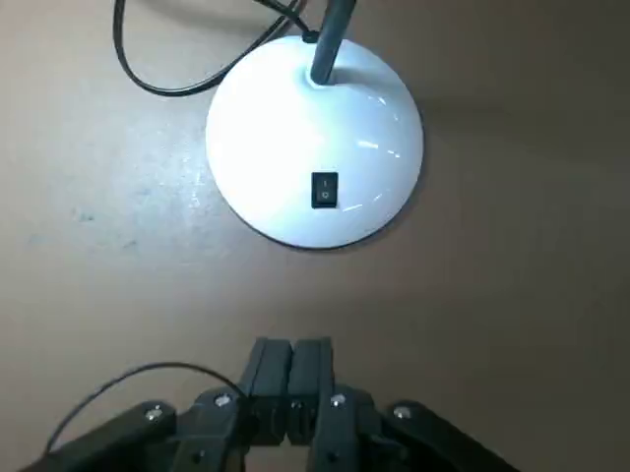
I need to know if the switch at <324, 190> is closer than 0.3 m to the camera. Yes
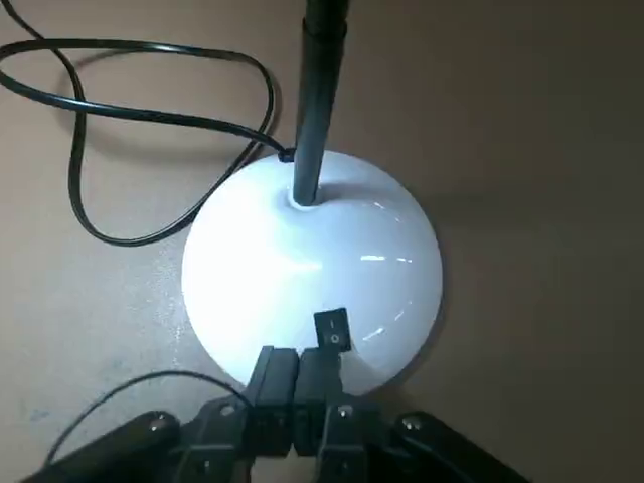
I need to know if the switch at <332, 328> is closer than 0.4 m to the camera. Yes
